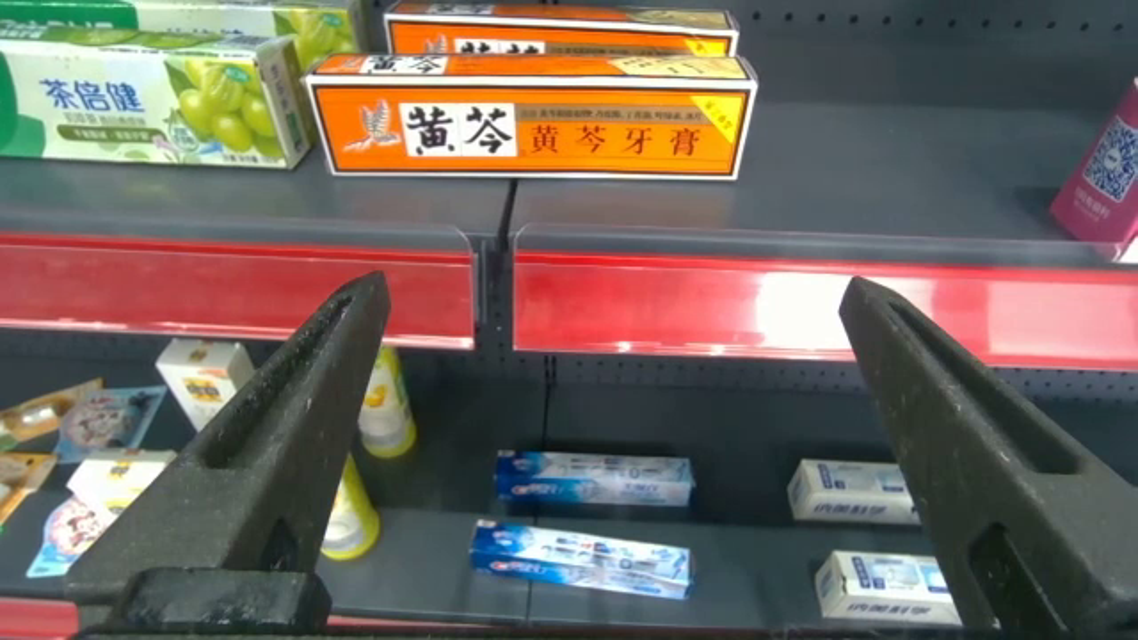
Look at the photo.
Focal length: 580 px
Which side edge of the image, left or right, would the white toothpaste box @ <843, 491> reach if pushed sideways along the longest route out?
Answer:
left
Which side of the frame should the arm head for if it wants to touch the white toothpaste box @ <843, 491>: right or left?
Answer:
right
